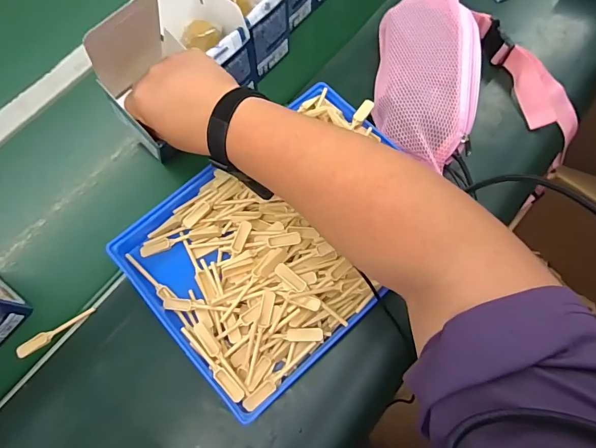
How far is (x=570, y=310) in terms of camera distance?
0.700 feet

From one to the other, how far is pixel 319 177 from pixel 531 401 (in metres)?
0.18

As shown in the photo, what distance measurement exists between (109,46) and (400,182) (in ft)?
1.06

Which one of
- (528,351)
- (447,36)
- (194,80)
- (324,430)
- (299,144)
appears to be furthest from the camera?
(447,36)

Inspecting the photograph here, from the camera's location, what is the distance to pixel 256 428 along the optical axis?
39.0 cm

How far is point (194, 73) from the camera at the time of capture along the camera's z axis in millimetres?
353

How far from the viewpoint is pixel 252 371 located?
0.38 meters

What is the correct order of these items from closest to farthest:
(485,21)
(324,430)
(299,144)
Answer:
(299,144) < (324,430) < (485,21)

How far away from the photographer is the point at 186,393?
39.6 centimetres

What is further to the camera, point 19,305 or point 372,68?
point 372,68

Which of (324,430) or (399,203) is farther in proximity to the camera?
(324,430)

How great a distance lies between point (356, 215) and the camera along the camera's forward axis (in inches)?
10.72

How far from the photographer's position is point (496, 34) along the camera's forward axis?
0.53 m

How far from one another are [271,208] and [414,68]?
255mm

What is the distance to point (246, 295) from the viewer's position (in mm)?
400

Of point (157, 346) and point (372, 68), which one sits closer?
point (157, 346)

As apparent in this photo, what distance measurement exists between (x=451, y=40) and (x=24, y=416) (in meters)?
0.63

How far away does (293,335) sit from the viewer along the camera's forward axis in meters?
0.38

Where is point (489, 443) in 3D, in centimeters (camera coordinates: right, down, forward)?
(9.4, 10.8, 19.3)

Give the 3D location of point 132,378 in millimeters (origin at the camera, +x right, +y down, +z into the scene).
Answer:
(-167, 156, 395)

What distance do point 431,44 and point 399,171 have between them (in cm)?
30.2

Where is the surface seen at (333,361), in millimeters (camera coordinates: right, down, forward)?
(38, 145, 413)

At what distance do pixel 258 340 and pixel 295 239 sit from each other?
10.6cm
